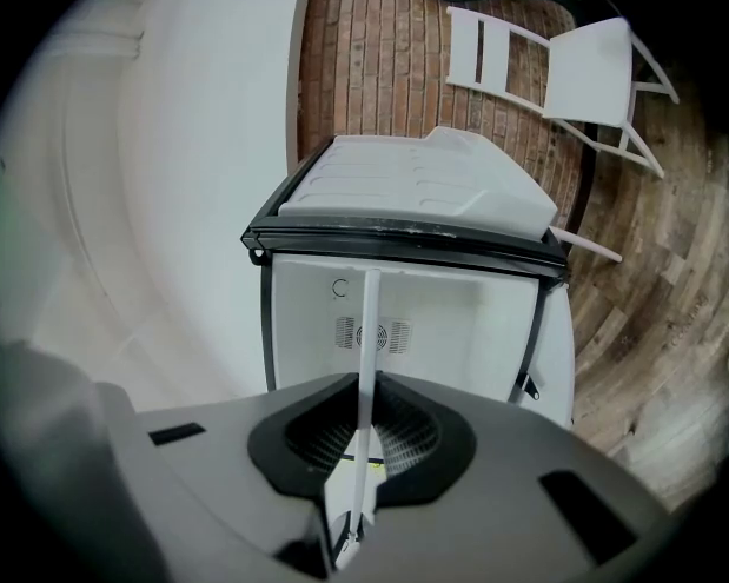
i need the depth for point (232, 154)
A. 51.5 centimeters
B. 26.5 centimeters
A. 51.5 centimeters
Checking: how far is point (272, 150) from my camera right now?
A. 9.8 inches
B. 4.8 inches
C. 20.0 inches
C. 20.0 inches
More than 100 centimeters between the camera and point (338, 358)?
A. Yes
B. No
B. No
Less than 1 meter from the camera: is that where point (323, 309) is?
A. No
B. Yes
B. Yes
